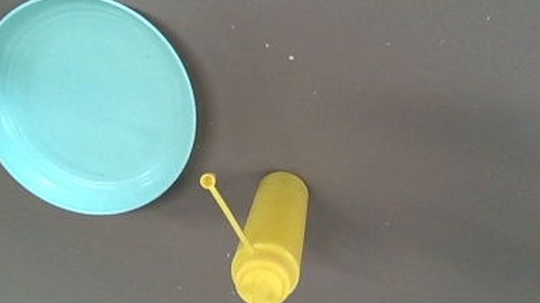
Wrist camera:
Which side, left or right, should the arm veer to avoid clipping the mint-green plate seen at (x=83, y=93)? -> right
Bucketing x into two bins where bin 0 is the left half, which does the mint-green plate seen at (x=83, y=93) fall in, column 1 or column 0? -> column 0
